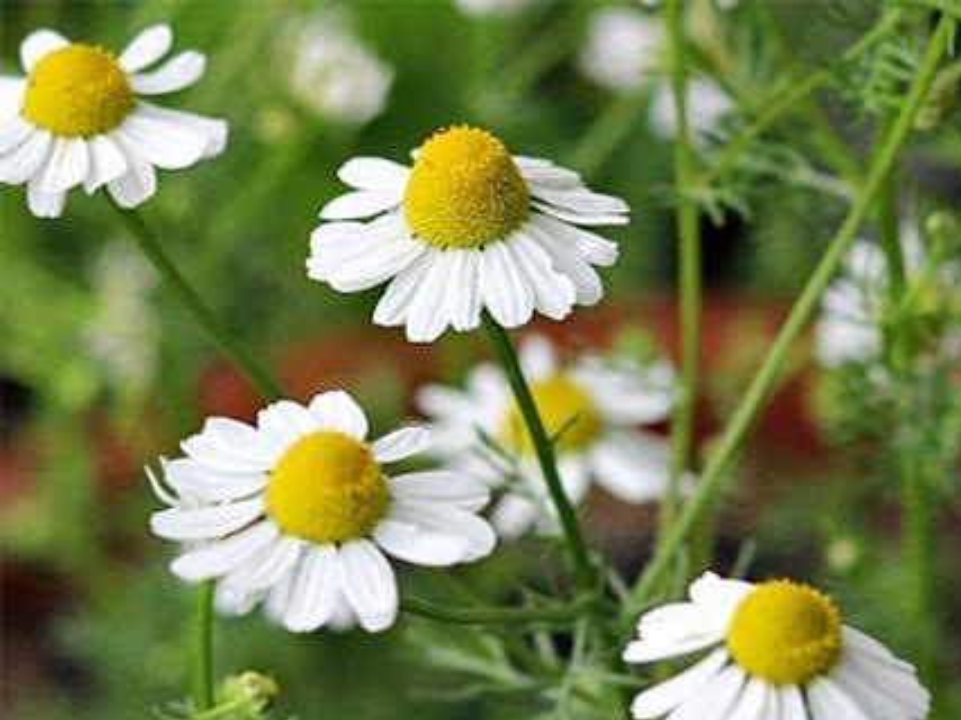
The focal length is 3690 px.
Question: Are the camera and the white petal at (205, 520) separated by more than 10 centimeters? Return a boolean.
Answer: True

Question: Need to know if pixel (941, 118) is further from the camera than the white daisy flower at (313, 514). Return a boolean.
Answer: True

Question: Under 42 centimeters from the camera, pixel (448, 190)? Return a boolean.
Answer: True

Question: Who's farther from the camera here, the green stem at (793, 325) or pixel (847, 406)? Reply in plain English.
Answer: Comparing how far the green stem at (793, 325) and pixel (847, 406) are from the camera, the farther is pixel (847, 406).

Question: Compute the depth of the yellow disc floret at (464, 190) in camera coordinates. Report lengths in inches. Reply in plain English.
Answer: In this image, the depth of the yellow disc floret at (464, 190) is roughly 9.6 inches.

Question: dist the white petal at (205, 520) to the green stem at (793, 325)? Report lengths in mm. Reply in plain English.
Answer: The real-world distance between the white petal at (205, 520) and the green stem at (793, 325) is approximately 48 millimeters.

